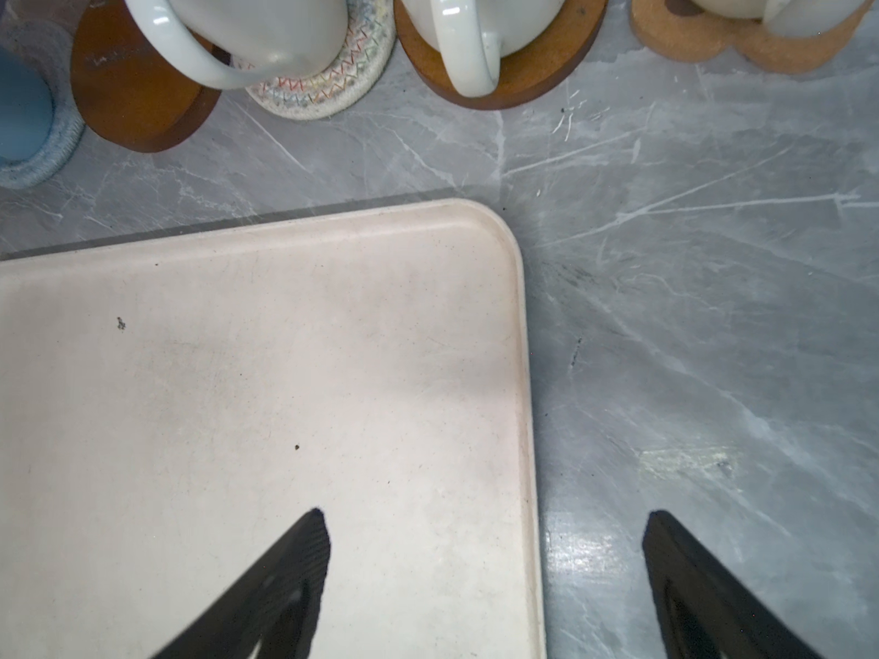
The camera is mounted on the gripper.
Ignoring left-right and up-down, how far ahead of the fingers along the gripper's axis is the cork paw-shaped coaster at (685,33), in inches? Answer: 5.7 in
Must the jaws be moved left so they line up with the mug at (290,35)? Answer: Yes
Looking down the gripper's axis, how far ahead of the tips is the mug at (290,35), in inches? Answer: 5.8 in
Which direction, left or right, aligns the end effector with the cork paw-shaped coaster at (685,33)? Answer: Right
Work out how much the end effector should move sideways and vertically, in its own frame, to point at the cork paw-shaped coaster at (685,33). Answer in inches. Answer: 3.6 in to the right and 4.8 in up
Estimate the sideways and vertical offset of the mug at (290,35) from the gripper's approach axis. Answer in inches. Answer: 3.6 in to the left and 4.7 in up
